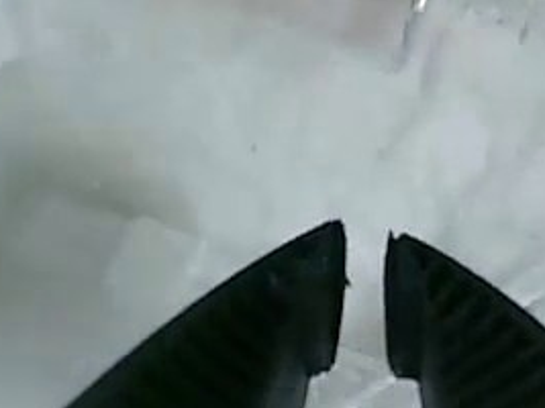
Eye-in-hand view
Q1. Please report the distance between the lens and the point at 276,325.
A. 59 millimetres B. 119 millimetres
A1. B. 119 millimetres

Q2. What's the z-distance of the point at 125,211 from the camera?
A. 889 millimetres B. 231 millimetres C. 567 millimetres D. 362 millimetres
A2. B. 231 millimetres

Q3. How far does the camera sit from the point at 221,145?
A. 324 millimetres B. 220 millimetres
A3. B. 220 millimetres

Q4. Tell me: the point at 537,25 or the point at 1,247, which is nearer the camera?
A. the point at 537,25 B. the point at 1,247
A4. A. the point at 537,25

Q5. How far apart, point to point, are the point at 531,119 and the point at 1,247?
A. 133 millimetres B. 190 millimetres
A5. A. 133 millimetres

Q6. What's the camera depth reading for the point at 311,11?
A. 203 millimetres B. 657 millimetres C. 365 millimetres D. 112 millimetres
A6. A. 203 millimetres

Q7. Tell me how far into the scene the point at 531,119 sits, measured from the camera.
A. 93 millimetres B. 204 millimetres
A7. B. 204 millimetres

